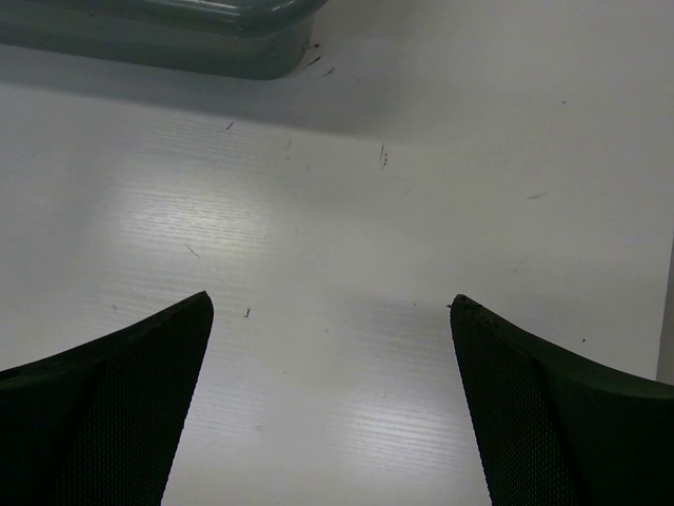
camera to the spot at pixel column 249, row 384 distance pls
Give it in mm. Number only.
Answer:
311
the spot at pixel column 516, row 292 further than 200 mm from cam
Return a boolean.
Answer:
True
what depth is the spot at pixel column 484, row 86 at
Give it in mm. Number only.
Answer:
315
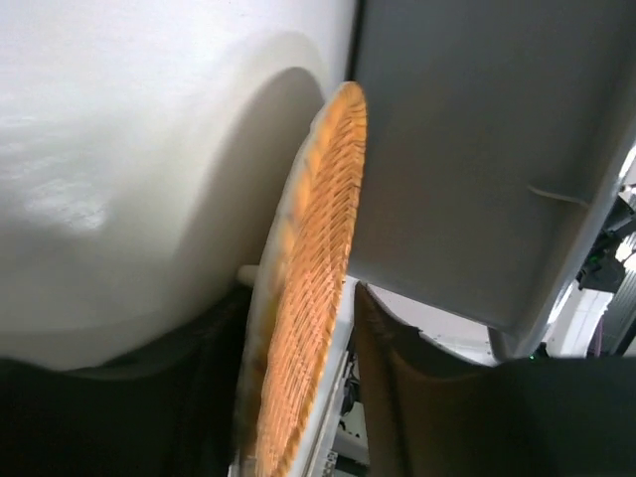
camera to the spot at pixel column 23, row 318 distance pls
Give it in mm. Number only.
Answer:
58
the spot at pixel column 194, row 170 further than 40 mm from cam
Return a boolean.
Answer:
True
what depth is the spot at pixel column 153, row 163 at
Give it in mm. Number only.
Answer:
77
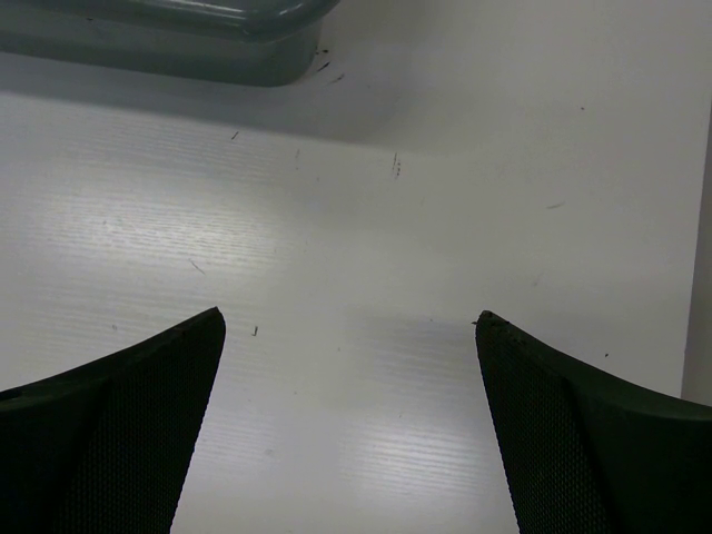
camera to the spot at pixel column 435, row 274 distance pls
Give it in mm. Number only.
Answer:
318
the spot at pixel column 375, row 138 further than 200 mm from cam
Return a boolean.
Answer:
True
what depth is the spot at pixel column 198, row 512 at
Give it in mm. Number only.
Answer:
310
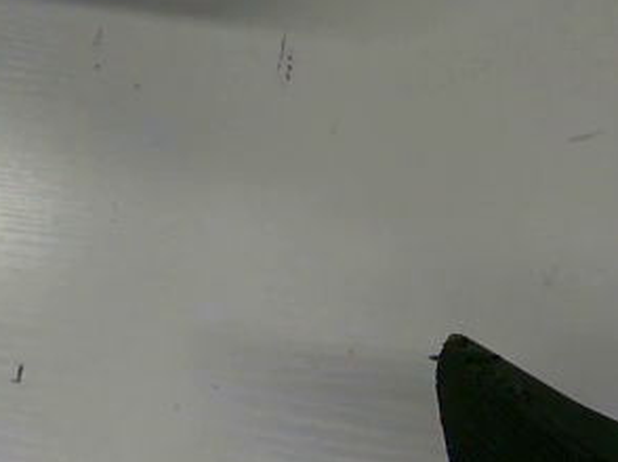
camera to the spot at pixel column 129, row 374 distance pls
Give it in mm. Number only.
Answer:
308
the spot at pixel column 349, row 439 further than 180 mm from cam
Return a boolean.
Answer:
True
what depth is the spot at pixel column 36, row 259 at
Give it in mm. Number only.
Answer:
304
